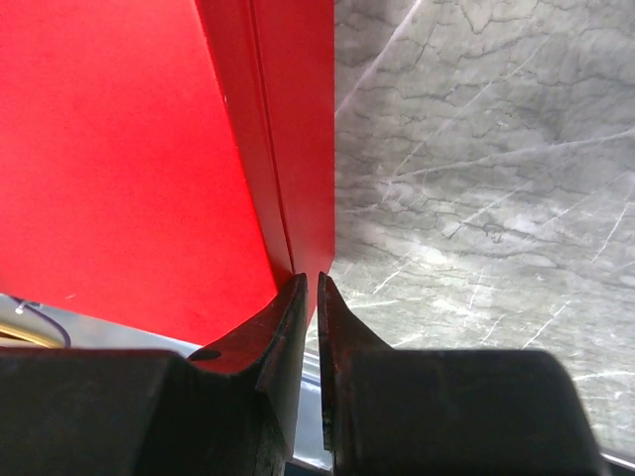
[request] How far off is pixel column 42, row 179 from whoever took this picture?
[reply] 129 mm.
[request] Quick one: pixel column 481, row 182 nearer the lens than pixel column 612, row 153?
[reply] Nope.
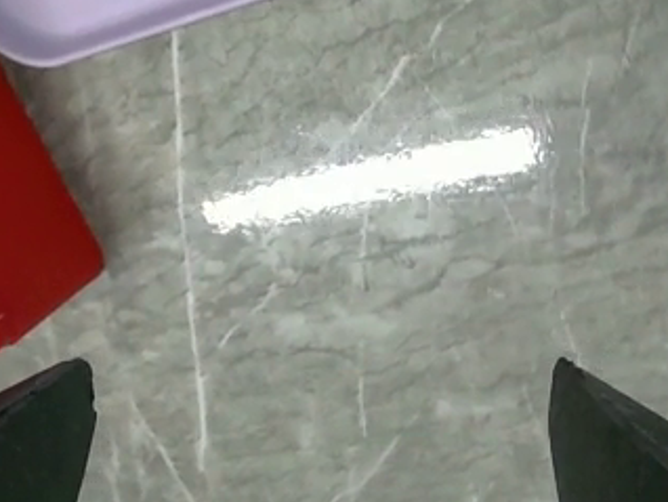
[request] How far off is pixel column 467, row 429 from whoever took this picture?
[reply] 321 mm.
